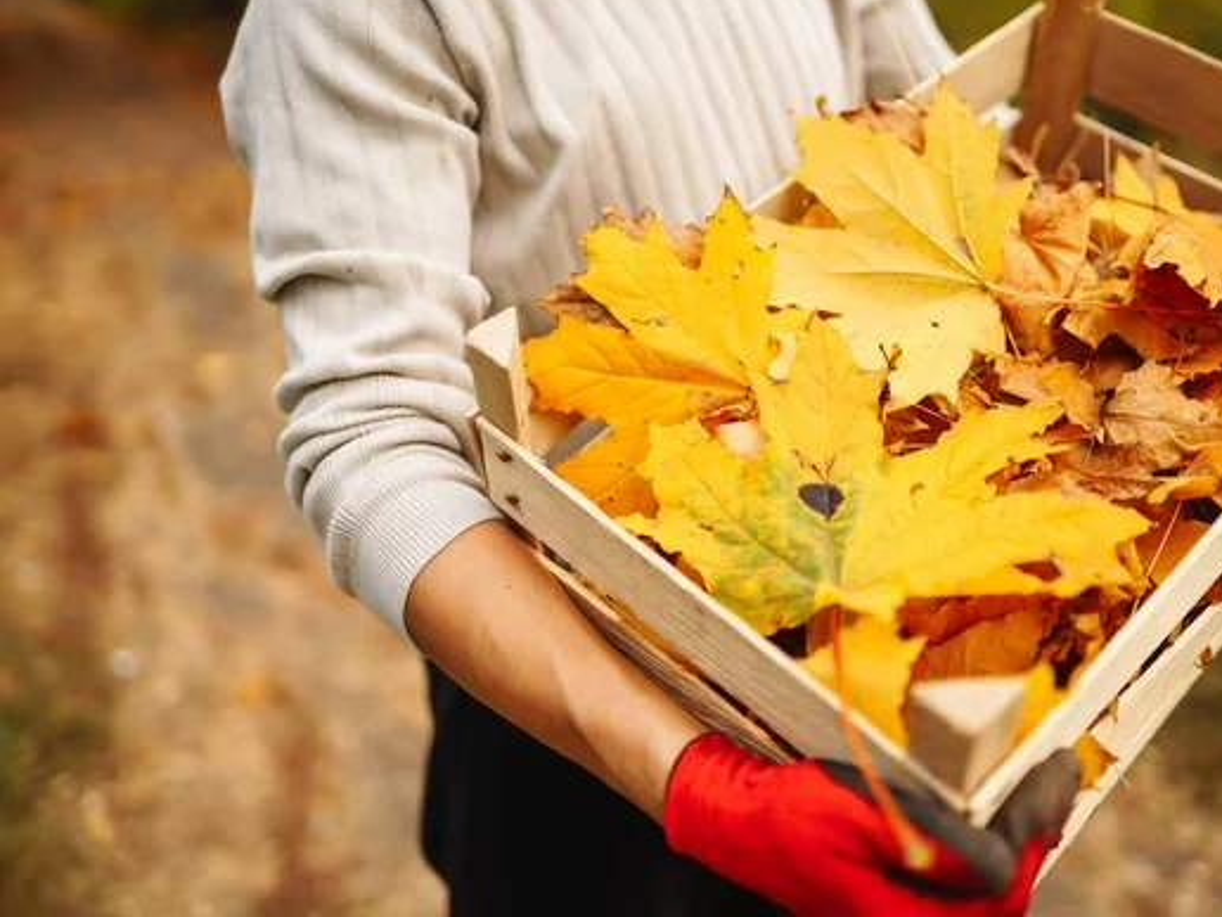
The scene depth at the ribbed sweater cuff seen at (410, 541) is 93.7 centimeters.
The scene depth at the crate side panel seen at (683, 614) is 81.7 centimeters.
The scene depth at the yellow maple leaf seen at (870, 503) is 82.1 centimeters.
